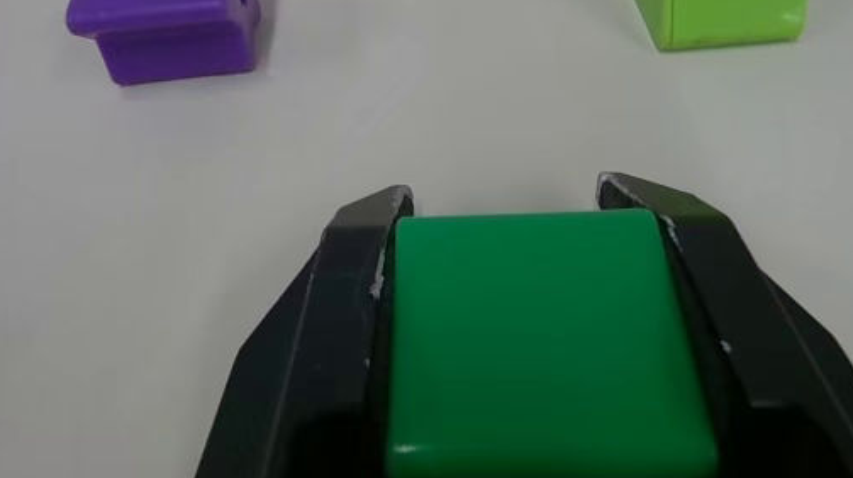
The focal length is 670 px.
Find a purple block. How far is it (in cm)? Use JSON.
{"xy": [165, 0], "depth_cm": 13.0}
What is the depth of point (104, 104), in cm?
14.2
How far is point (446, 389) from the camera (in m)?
0.062
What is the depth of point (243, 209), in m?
0.120
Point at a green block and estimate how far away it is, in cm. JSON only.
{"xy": [550, 424], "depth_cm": 5.8}
